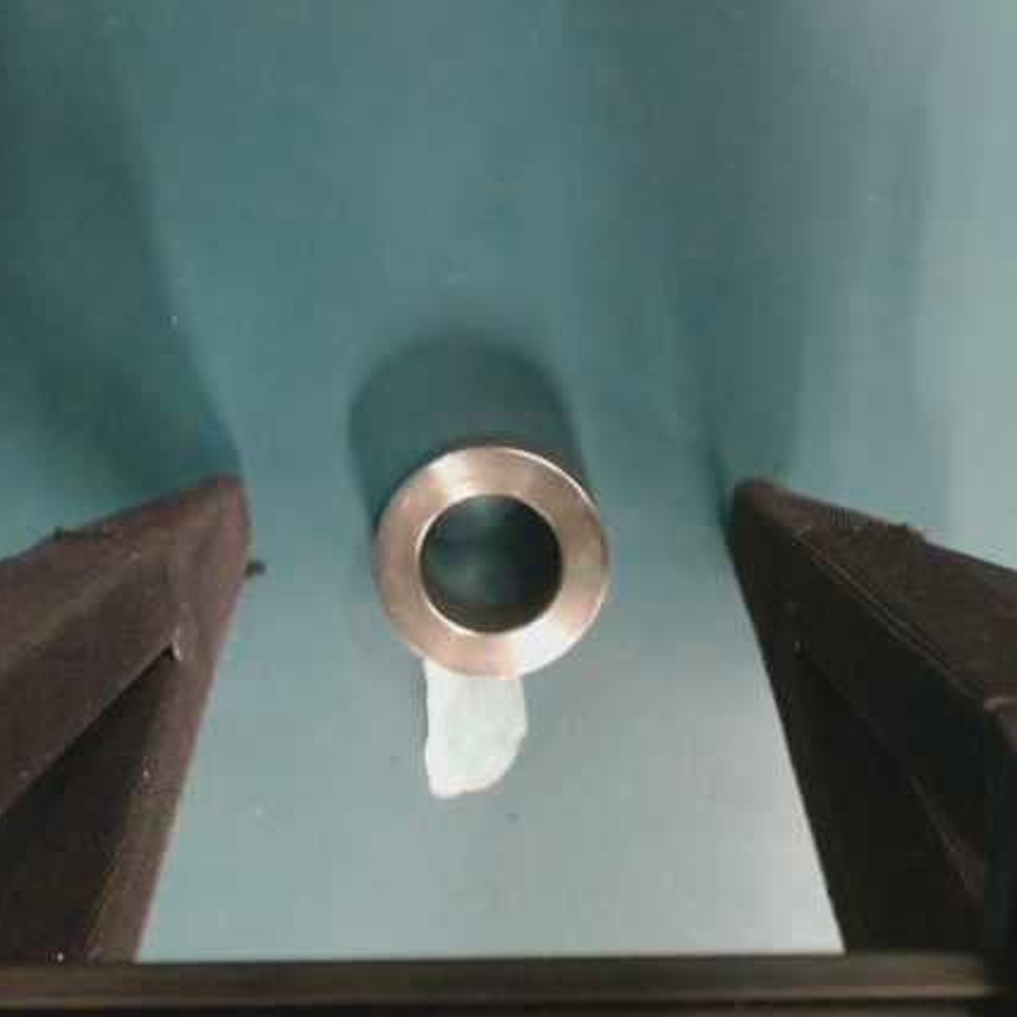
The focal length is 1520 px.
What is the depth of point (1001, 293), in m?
0.16
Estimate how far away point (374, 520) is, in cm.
15.7
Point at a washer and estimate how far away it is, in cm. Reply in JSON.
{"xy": [494, 558], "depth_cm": 15.3}
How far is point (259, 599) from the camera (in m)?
0.16
